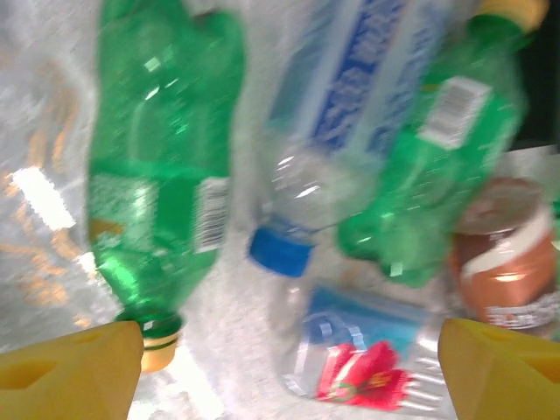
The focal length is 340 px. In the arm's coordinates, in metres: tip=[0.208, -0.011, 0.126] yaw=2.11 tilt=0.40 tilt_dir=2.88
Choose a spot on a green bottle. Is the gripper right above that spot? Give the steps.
Green bottle: at (162, 157)
Going straight down, the gripper lands at: (232, 239)
Gap right in the image ~ -0.033 m
Gap up in the image ~ 0.049 m
Image right, in the arm's axes = (cos(yaw), sin(yaw)) = (cos(2.11), sin(2.11)) = (-0.513, 0.858)
Image up, in the arm's axes = (-sin(yaw), cos(yaw)) = (-0.858, -0.513)
Move = gap right * image right + gap up * image up = -0.033 * (-0.513, 0.858) + 0.049 * (-0.858, -0.513) = (-0.025, -0.053) m
Goal = tip + move = (0.208, -0.011) + (-0.025, -0.053) = (0.183, -0.064) m
Distance to move = sqrt((-0.025)**2 + (-0.053)**2) = 0.059 m
Lined up (within 0.02 m)? 0.059 >= 0.02, so no
